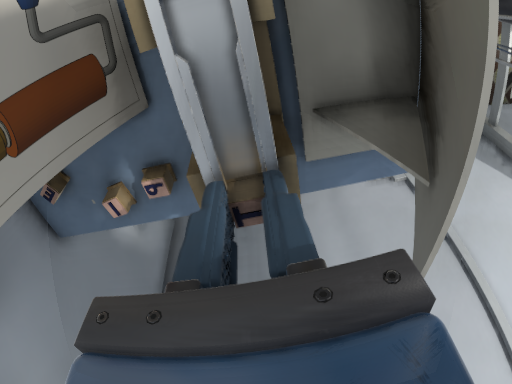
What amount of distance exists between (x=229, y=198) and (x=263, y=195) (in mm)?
19

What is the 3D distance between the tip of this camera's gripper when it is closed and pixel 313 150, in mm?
108

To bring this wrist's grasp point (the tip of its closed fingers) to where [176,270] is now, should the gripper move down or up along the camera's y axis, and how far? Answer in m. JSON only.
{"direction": "down", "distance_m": 0.025}

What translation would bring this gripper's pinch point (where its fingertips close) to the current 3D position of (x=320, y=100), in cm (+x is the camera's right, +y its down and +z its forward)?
(5.8, -7.8, 5.3)

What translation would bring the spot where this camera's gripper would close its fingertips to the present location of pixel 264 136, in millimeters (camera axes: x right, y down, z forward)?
(9, -32, -15)

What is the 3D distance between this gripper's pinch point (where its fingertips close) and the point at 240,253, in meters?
0.489

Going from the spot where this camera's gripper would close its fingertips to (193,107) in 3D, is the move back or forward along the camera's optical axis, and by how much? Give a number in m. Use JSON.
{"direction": "back", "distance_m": 0.029}

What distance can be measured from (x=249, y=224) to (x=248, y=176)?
0.095 feet

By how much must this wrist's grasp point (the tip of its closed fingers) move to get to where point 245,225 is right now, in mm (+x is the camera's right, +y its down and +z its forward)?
(-1, 17, 2)

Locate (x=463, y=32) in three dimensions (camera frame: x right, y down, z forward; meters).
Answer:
(0.075, -0.057, 0.063)

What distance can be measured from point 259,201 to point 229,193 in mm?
19

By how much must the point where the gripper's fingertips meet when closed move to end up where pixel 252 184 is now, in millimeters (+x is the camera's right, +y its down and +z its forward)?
(3, -7, 0)

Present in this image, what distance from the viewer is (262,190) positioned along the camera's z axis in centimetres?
14.8

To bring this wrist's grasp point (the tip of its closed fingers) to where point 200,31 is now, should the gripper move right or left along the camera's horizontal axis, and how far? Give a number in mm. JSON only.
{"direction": "left", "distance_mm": 22}

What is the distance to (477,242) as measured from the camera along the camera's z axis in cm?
48.0

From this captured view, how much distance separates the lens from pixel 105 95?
157 millimetres

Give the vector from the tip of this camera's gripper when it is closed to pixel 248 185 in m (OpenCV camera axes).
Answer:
(0.000, -0.006, 0.000)

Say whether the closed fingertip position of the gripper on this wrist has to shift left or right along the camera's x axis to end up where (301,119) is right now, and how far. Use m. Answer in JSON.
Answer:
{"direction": "right", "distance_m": 0.043}

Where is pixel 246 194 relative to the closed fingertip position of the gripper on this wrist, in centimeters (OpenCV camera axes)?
(0.0, -0.1, -0.5)

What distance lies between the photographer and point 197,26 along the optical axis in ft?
0.351
